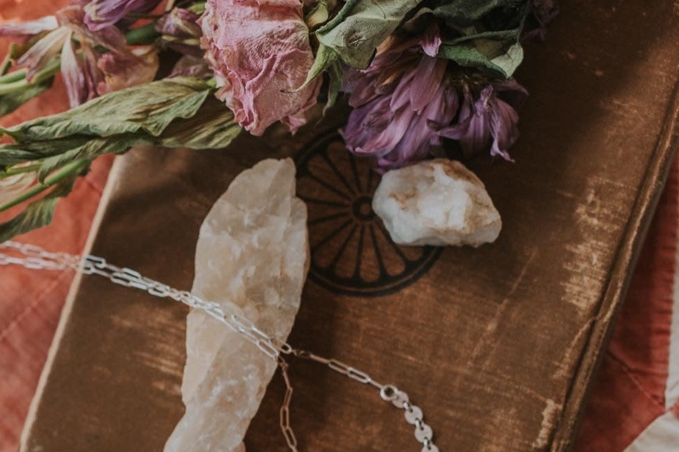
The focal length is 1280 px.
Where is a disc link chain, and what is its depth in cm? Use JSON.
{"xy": [259, 341], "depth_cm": 32.0}
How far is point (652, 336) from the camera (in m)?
0.35
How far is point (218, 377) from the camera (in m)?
0.32
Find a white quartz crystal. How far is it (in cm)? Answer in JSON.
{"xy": [218, 353], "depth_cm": 31.8}
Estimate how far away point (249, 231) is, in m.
0.32
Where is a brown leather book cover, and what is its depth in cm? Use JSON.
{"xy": [406, 300], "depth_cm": 32.7}
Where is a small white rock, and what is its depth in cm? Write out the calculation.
Pixel: (436, 206)
Opposite edges: (376, 193), (501, 222)
Apparent span = sqrt((501 - 376)^2 + (222 - 193)^2) = 128 px
Physical span: about 3.1 cm
Distance = focal length * physical span / apparent span = 1280 * 3.1 / 128 = 31.0 cm
